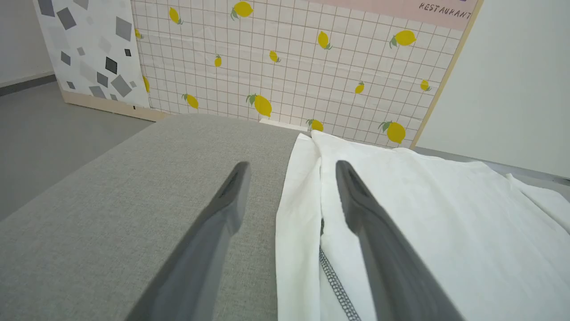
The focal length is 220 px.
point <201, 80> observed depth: 98.4 centimeters
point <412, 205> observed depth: 30.0 centimeters
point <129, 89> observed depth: 107.1 centimeters
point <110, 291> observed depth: 17.8 centimeters
